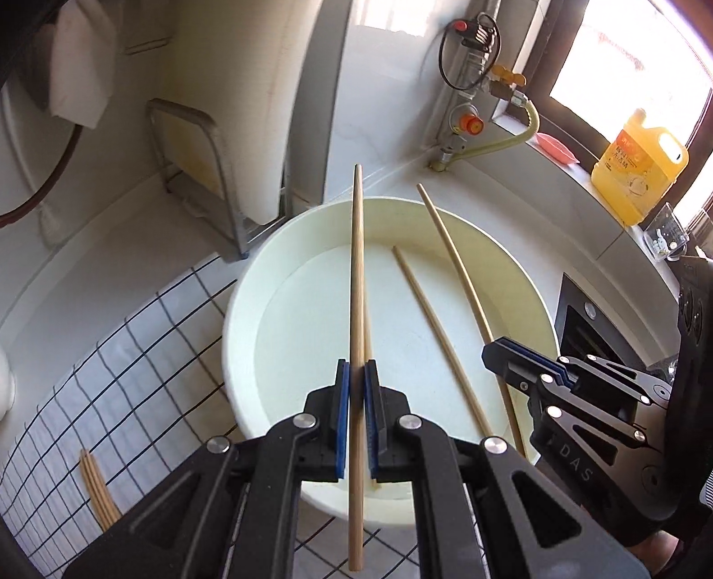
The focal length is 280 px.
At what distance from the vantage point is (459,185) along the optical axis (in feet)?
1.422

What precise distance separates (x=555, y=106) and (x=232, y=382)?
0.660 m

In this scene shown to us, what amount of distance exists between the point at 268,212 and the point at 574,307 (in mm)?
443

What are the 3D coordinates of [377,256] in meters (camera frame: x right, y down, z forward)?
(0.022, -0.034, 0.286)

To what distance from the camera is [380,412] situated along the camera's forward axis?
0.263ft

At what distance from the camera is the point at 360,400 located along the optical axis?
0.106 meters

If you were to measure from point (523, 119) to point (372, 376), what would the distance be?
559mm

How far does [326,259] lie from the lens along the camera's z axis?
0.263 meters

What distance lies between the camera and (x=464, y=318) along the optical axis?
26.0 cm

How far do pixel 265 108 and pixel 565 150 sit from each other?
0.480m

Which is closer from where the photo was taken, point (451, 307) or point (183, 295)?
point (183, 295)

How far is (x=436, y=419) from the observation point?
0.658 ft

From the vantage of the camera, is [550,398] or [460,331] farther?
[460,331]

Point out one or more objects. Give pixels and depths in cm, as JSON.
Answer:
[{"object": "basin", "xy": [249, 321], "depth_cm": 19.6}, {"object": "checked cloth", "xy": [131, 357], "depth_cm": 18.7}]

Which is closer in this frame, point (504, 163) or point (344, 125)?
point (344, 125)

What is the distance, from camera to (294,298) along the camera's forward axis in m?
0.236

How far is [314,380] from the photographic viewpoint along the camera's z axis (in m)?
0.205

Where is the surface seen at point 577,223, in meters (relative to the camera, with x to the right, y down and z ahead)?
(0.380, -0.118, 0.354)
